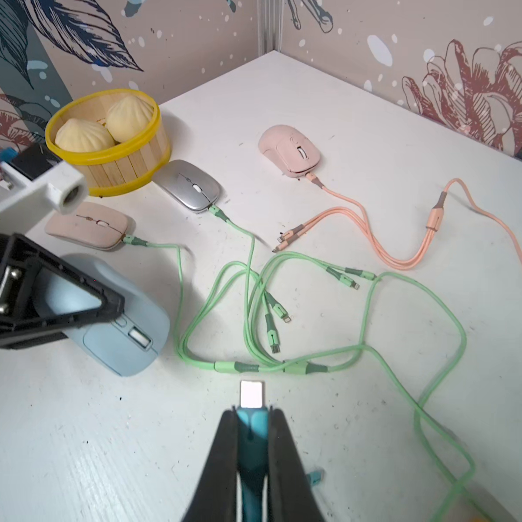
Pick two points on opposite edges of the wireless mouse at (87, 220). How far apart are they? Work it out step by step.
True span ≈ 5.5 cm
Endpoints: (81, 244), (93, 203)
Span in the image = √((93 - 81)² + (244 - 203)²) = 43 px
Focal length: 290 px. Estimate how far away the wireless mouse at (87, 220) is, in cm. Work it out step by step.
Distance from the camera = focal length × true span / span in the image = 290 × 5.5 / 43 = 37.1 cm
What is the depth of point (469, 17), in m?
0.428
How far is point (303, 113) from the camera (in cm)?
52.2
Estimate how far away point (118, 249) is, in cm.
37.4
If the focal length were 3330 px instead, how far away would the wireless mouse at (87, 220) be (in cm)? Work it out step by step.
Distance from the camera = focal length × true span / span in the image = 3330 × 5.5 / 43 = 425.9 cm
